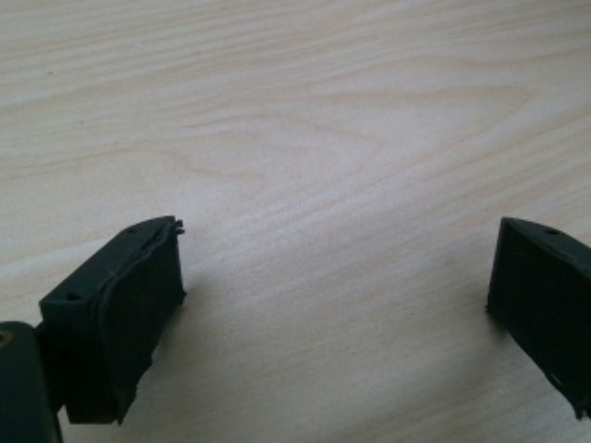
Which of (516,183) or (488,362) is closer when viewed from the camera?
(488,362)

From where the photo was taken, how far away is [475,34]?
0.495ft

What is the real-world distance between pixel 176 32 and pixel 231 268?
3.94 inches

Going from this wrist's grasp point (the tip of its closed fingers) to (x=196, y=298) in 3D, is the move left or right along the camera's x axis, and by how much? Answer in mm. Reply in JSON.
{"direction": "left", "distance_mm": 37}

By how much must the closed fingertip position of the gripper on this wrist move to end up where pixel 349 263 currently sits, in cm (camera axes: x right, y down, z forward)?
(0.3, 0.4, -0.6)

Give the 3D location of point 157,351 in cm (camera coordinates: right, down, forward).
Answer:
(-3.3, 3.1, 9.7)

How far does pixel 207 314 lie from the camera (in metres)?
0.102

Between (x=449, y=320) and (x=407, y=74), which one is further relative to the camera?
(x=407, y=74)

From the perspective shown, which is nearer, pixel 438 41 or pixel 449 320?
pixel 449 320

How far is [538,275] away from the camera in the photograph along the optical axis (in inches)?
2.91

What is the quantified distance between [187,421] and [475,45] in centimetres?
15.5

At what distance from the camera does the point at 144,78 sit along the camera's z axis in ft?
0.463

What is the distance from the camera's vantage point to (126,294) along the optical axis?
68 millimetres

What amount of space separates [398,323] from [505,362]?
27 mm

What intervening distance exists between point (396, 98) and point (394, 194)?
0.126 ft

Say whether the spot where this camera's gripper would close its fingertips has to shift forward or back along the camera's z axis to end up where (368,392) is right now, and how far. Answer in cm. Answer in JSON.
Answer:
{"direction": "back", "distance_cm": 2.1}

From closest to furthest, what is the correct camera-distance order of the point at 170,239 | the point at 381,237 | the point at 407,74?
the point at 170,239 < the point at 381,237 < the point at 407,74

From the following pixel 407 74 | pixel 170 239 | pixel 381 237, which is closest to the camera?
pixel 170 239

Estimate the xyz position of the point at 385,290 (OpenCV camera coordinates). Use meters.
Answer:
(0.023, 0.018, 0.104)

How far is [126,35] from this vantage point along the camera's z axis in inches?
6.00

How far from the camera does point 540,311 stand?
0.075 meters

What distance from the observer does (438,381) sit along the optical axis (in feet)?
0.307

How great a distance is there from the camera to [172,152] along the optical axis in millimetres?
126

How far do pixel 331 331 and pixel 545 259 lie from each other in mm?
50

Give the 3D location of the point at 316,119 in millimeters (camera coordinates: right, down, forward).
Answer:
(7, -34, 132)

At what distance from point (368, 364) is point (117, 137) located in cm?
10.2

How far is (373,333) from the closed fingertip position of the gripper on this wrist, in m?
0.026
